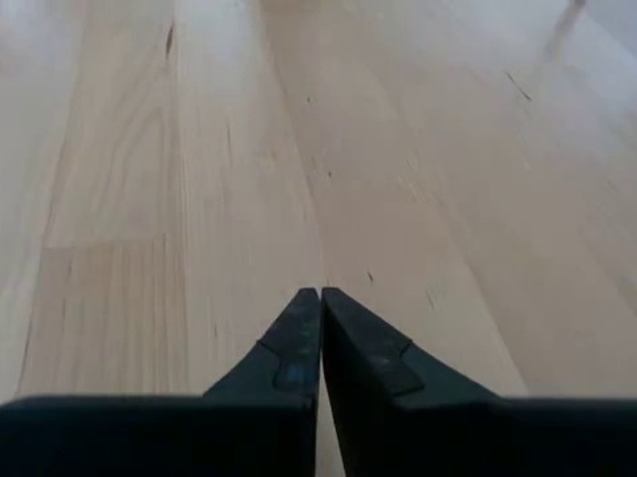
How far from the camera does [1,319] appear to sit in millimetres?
121

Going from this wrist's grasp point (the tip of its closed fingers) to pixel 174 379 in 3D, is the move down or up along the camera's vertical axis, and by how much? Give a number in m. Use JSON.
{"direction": "down", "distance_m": 0.022}

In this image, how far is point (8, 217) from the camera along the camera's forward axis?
0.464 feet

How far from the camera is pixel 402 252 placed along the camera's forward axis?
15.2 cm

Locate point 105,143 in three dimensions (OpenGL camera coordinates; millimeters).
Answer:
(-86, 38, -166)

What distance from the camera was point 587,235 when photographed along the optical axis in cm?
16.6

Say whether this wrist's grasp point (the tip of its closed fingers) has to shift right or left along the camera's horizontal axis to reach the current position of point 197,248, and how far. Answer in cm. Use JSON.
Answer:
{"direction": "left", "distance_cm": 4.1}

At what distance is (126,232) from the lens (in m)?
0.14

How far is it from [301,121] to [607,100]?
148 mm

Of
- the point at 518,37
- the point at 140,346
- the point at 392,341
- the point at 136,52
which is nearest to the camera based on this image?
the point at 392,341

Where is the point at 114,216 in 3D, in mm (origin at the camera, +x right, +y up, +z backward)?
(-73, 8, -147)

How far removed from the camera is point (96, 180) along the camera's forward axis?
155 millimetres

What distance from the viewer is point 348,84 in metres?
0.20

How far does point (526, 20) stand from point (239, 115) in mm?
181

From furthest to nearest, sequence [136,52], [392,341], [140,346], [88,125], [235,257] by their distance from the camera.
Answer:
1. [136,52]
2. [88,125]
3. [235,257]
4. [140,346]
5. [392,341]

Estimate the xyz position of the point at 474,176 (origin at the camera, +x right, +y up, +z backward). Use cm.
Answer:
(6.1, 2.4, -17.7)

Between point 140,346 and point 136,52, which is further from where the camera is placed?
point 136,52

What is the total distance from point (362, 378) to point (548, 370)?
9.0cm

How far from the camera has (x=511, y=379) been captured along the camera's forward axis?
0.13 metres

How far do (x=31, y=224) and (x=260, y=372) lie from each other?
123 millimetres

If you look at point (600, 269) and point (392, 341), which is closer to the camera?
point (392, 341)

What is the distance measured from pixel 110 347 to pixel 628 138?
0.23 meters

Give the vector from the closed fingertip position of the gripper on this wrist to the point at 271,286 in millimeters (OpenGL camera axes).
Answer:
(-15, 3, -29)

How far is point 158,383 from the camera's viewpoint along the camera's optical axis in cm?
11.7

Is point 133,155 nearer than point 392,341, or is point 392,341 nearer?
point 392,341

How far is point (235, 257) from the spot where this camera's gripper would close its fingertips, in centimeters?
4.5
